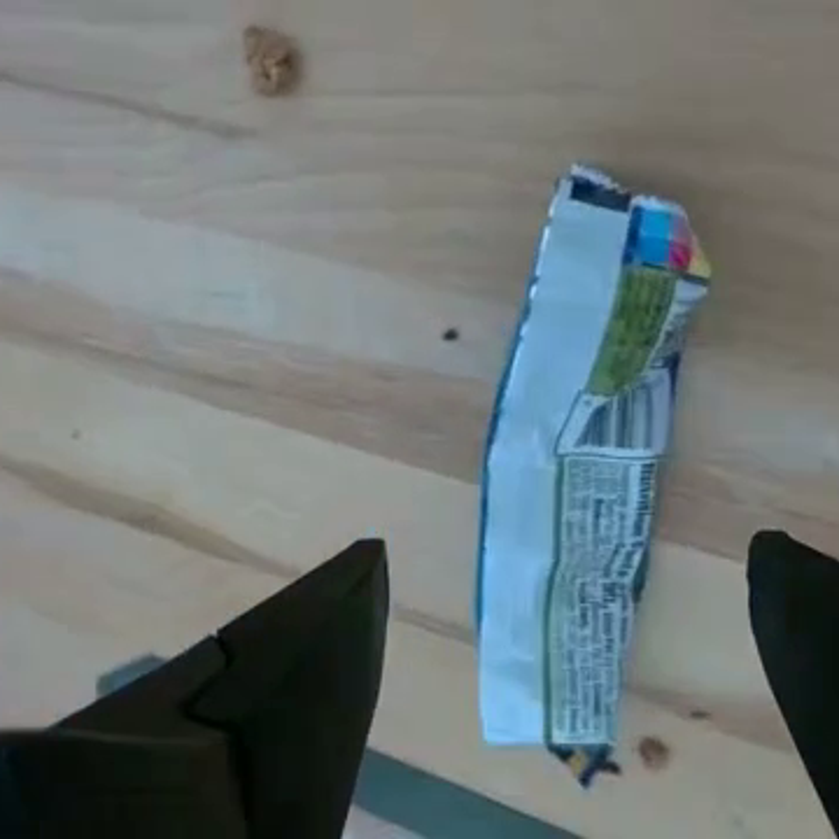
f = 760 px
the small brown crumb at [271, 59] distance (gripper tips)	0.135m
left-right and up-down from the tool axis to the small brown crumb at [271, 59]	left by 0.061m, then up by 0.076m
